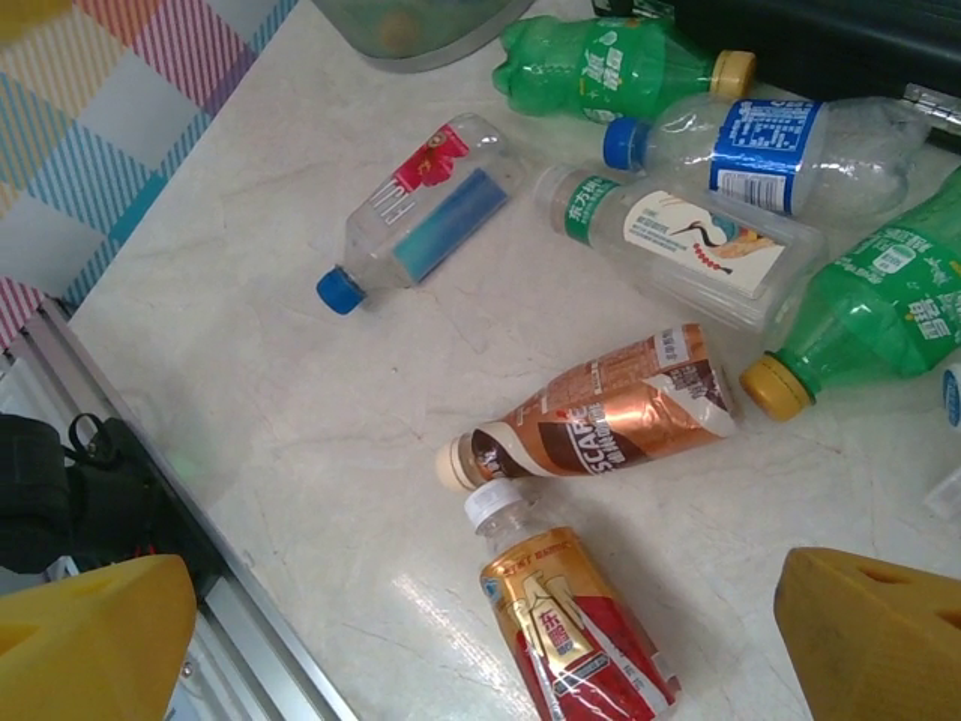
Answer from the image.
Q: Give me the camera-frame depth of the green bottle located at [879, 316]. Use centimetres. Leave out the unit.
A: 24.7
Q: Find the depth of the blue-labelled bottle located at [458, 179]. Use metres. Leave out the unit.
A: 0.376
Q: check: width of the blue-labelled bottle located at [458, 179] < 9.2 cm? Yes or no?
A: yes
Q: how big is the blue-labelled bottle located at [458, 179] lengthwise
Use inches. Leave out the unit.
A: 6.4
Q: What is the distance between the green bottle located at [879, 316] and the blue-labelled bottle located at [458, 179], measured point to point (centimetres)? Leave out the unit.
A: 24.2
